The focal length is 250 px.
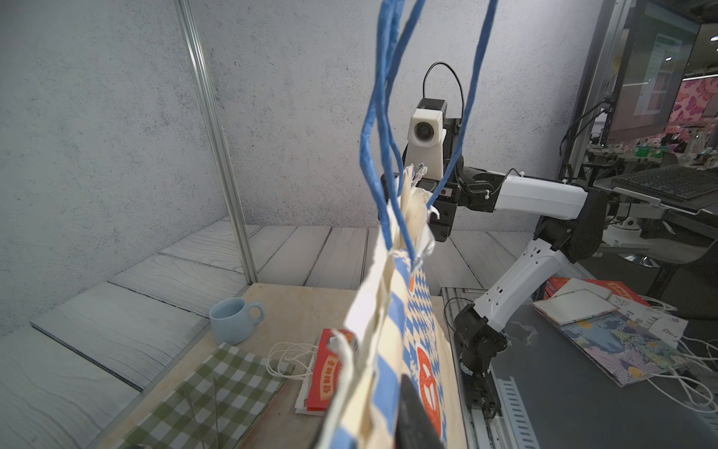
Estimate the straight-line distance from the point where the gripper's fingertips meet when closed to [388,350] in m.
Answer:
0.026

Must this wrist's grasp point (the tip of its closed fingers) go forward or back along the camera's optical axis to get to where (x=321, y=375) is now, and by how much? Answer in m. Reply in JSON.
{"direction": "forward", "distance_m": 0.459}

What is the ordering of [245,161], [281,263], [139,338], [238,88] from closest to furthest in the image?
1. [139,338]
2. [238,88]
3. [245,161]
4. [281,263]

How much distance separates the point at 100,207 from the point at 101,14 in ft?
1.154

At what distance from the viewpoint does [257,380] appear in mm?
558

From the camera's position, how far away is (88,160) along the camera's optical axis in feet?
1.610

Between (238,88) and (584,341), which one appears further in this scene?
(238,88)

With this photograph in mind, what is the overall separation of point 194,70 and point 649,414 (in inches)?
50.84

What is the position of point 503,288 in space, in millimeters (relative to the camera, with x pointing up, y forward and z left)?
(-98, 526, -284)

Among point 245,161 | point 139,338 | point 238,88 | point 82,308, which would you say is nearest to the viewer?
point 82,308

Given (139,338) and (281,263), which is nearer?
(139,338)

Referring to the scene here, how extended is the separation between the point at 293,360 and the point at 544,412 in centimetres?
55.1

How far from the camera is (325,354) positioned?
605mm

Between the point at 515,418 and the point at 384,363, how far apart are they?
0.601 meters

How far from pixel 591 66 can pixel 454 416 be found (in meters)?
0.813

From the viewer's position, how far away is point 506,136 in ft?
2.183

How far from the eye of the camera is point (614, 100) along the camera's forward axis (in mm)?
462

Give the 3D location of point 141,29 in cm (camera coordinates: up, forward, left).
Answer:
(43.8, 56.3, 50.6)

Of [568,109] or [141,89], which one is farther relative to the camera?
[568,109]

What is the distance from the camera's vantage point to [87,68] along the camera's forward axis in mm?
480

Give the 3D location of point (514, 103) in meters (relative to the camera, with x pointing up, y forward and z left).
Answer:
(0.318, 0.634, -0.368)

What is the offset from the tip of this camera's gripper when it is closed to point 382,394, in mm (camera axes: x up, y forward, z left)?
(12, -29, -4)

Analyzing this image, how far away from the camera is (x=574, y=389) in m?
0.549

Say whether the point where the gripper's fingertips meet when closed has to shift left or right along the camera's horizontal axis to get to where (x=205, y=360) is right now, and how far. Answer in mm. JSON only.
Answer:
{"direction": "left", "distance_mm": 382}

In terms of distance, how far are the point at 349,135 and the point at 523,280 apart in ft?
1.828

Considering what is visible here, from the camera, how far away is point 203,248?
0.753m

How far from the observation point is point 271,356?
623 mm
